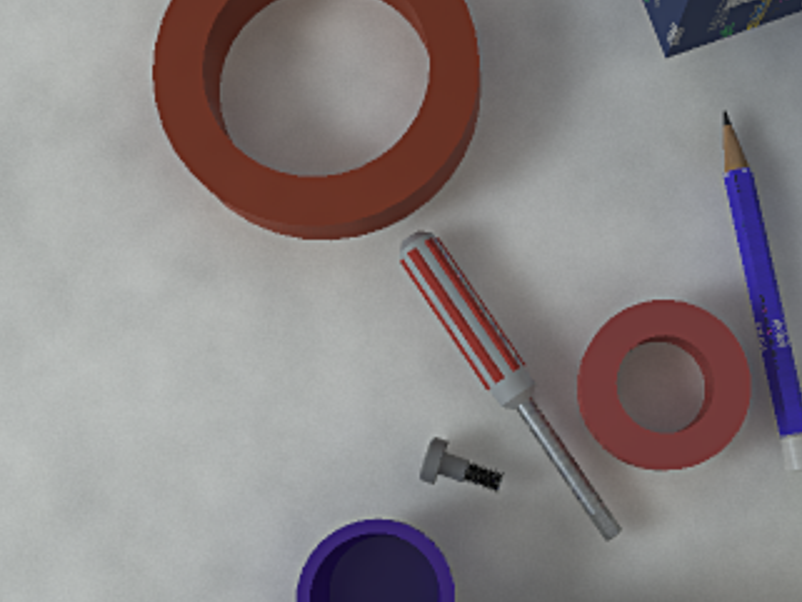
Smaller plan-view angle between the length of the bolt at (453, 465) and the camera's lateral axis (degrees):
19
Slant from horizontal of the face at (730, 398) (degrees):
0
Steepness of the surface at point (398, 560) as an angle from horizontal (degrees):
0
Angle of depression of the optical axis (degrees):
80
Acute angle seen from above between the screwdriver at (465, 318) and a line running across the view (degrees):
57
